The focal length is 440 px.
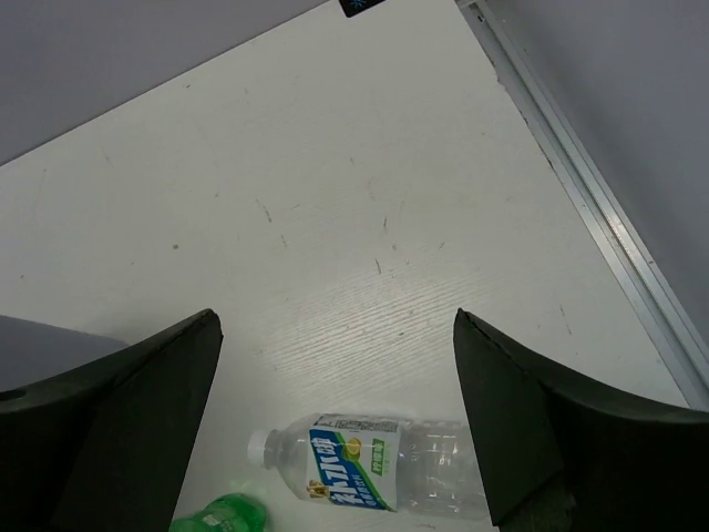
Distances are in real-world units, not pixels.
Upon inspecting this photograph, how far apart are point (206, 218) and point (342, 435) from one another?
28.1 cm

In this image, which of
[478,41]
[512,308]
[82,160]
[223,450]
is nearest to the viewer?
[512,308]

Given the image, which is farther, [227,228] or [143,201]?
[143,201]

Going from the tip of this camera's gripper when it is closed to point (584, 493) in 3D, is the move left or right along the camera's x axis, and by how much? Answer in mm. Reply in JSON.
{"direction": "right", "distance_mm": 42}

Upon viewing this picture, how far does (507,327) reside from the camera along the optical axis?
15.08 inches

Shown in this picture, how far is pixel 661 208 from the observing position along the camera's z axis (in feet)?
1.209

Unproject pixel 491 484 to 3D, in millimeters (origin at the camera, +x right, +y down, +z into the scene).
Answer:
(35, 54, 110)

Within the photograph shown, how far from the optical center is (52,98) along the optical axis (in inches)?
19.82

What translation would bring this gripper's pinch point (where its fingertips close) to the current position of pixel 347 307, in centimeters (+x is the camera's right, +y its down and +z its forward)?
(-0.1, 1.7, 27.0)

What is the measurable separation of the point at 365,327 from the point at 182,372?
30.1 cm

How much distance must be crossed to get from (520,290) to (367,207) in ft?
0.546

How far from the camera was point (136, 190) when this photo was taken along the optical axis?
50.8 centimetres

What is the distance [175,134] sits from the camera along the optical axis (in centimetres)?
51.4

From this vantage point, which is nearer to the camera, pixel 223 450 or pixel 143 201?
pixel 223 450

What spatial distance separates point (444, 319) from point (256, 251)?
0.205m

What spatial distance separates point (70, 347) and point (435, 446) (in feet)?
1.029

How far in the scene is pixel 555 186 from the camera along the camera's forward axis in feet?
1.320

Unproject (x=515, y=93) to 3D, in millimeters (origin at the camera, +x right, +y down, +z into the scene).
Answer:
(165, -184, 442)

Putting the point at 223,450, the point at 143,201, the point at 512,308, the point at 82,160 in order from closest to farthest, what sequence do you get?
the point at 512,308
the point at 223,450
the point at 143,201
the point at 82,160

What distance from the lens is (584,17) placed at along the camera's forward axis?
36.7 cm

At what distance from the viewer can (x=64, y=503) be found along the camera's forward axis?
0.071 metres

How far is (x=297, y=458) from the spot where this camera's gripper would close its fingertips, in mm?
230

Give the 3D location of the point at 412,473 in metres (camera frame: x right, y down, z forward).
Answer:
(0.043, 0.148, 0.318)

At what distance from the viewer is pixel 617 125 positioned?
0.382 m

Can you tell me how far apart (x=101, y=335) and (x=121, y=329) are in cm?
2.6

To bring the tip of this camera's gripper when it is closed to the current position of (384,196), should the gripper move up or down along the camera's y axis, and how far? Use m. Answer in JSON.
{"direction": "up", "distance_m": 0.093}

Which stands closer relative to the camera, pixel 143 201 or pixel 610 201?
pixel 610 201
